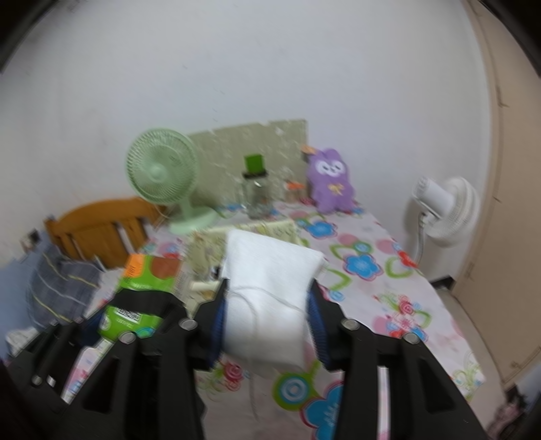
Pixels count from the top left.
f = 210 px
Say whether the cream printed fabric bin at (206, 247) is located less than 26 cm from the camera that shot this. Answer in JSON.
{"value": false}
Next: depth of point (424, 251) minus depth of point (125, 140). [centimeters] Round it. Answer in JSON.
{"value_cm": 30}
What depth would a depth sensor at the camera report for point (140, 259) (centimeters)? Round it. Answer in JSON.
{"value_cm": 13}
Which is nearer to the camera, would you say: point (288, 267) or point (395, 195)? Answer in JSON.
{"value": "point (288, 267)"}
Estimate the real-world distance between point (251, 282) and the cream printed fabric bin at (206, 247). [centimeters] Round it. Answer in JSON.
{"value_cm": 31}
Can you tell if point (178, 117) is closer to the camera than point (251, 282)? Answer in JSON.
{"value": false}
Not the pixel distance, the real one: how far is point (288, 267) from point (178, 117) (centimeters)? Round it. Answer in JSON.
{"value_cm": 70}
